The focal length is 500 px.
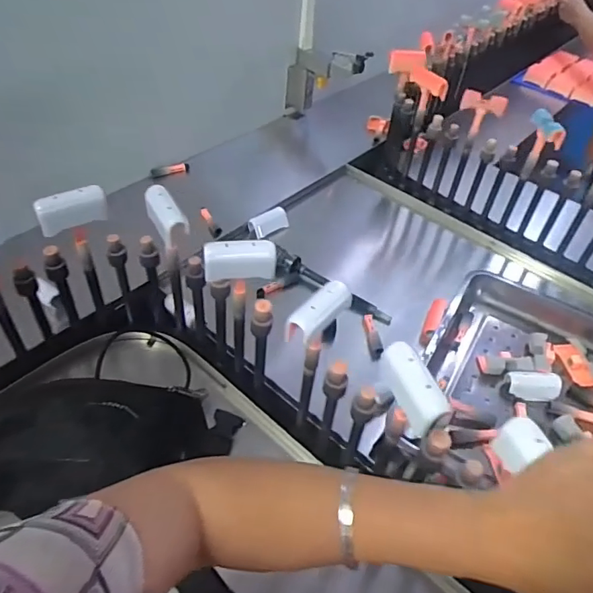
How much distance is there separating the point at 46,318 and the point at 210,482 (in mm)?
470

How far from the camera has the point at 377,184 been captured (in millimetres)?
1112

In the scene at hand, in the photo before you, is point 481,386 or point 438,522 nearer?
point 438,522

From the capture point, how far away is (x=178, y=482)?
34.4cm

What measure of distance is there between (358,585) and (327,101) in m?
1.17

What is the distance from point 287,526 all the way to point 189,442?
29.2 cm

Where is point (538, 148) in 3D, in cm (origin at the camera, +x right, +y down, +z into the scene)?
(42.6, -26.0, 85.9)

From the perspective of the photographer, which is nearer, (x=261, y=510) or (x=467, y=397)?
(x=261, y=510)

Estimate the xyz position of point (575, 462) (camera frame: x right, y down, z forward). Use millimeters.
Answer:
(166, 98, 301)

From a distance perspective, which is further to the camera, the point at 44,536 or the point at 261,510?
the point at 261,510

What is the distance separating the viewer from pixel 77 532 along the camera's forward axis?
252 millimetres

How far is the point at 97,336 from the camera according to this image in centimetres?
71.3

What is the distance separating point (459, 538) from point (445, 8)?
1.79 m

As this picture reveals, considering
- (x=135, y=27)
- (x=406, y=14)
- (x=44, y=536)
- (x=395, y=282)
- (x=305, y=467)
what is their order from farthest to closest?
1. (x=406, y=14)
2. (x=395, y=282)
3. (x=135, y=27)
4. (x=305, y=467)
5. (x=44, y=536)

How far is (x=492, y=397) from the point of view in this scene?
28.82 inches

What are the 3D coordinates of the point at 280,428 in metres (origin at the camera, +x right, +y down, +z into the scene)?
(-0.022, 0.178, 0.689)

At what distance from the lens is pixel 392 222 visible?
1.17 m

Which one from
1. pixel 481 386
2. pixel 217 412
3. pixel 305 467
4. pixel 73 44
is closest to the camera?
pixel 305 467

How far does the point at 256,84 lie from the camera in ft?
4.59

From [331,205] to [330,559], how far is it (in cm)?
122.3

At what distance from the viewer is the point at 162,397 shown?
2.109ft

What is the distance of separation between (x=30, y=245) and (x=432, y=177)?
2.562 feet

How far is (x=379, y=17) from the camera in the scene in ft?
4.51
